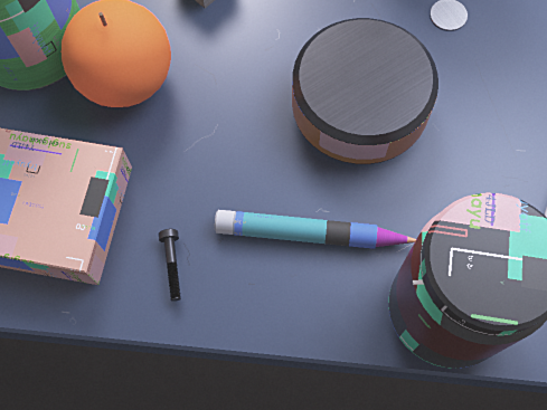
How far is the box at (36, 205) from the jar at (478, 280)?
a: 23.8cm b: 8.9cm c: 14.5cm
Answer: a
I want to know how far the spot at pixel (406, 314) is from the spot at pixel (48, 144).
a: 14.2cm b: 22.0cm c: 52.6cm d: 34.0cm
Answer: b
What's the camera depth reading for the spot at pixel (516, 232)?
a: 57.9cm b: 30.2cm
Answer: b
How far off is the box at (36, 205) from whoever took this picture?
a: 80.5cm b: 38.8cm
Answer: b
Give me the range from the camera to the jar at (478, 280).
a: 29.5cm b: 17.1cm c: 10.0cm d: 5.8cm
Answer: a
Okay, the spot at pixel (122, 89) versus the spot at pixel (406, 314): which one's closer to the camera?
a: the spot at pixel (122, 89) b: the spot at pixel (406, 314)
Answer: b
